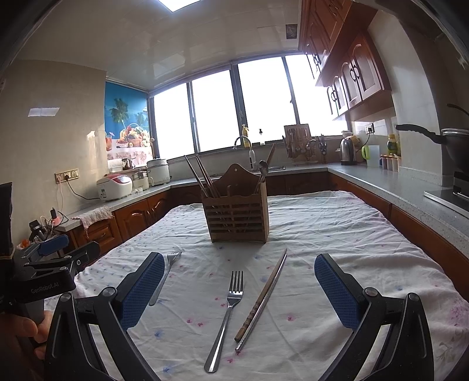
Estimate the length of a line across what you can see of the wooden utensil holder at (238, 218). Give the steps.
True size ≈ 19.7 cm
Edge pixels: (234, 163), (234, 241)
Apparent size = 241 - 163 = 78 px
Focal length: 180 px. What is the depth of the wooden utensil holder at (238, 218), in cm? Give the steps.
Distance = focal length · true size / apparent size = 180 · 19.7 / 78 = 45.5 cm
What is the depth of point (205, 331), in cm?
18.5
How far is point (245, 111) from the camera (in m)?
2.04
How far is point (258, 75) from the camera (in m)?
1.88
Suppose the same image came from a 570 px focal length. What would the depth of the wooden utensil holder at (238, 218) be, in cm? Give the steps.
Distance = focal length · true size / apparent size = 570 · 19.7 / 78 = 144.0 cm
